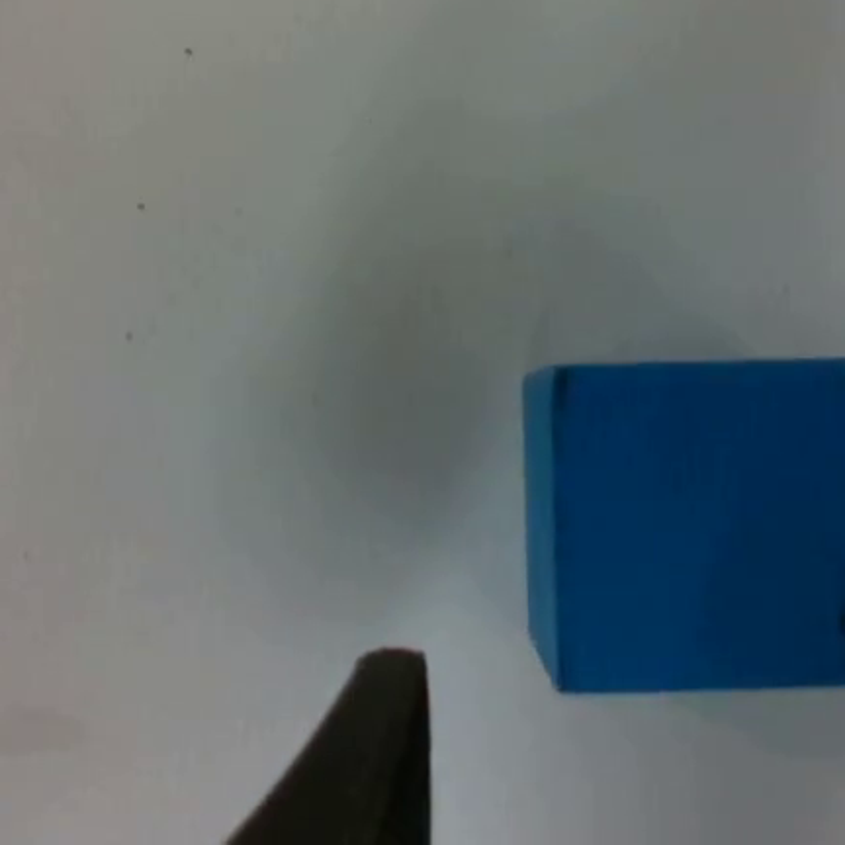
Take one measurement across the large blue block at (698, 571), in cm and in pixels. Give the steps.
Actual size: about 4.8 cm
Endpoints: (692, 362), (702, 689)
Size in pixels = sqrt((702 - 692)^2 + (689 - 362)^2) = 327 px
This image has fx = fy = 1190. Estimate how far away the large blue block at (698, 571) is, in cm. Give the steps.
Distance = focal length * actual size / size in pixels = 1190 * 4.8 / 327 = 17.5 cm
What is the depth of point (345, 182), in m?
0.227
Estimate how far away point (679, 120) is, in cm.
23.1
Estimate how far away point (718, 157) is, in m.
0.231
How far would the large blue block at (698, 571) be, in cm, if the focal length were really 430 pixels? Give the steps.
Distance = focal length * actual size / size in pixels = 430 * 4.8 / 327 = 6.3 cm
